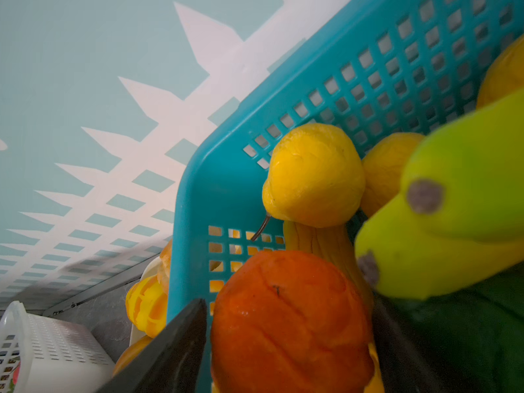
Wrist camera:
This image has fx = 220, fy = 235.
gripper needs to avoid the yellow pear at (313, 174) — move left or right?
left
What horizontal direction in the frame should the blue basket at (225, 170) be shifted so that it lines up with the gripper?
right
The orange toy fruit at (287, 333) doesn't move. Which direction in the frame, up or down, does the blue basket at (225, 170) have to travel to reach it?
down
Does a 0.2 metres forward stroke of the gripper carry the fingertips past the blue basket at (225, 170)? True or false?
true
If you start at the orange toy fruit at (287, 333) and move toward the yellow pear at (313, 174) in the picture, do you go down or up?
up
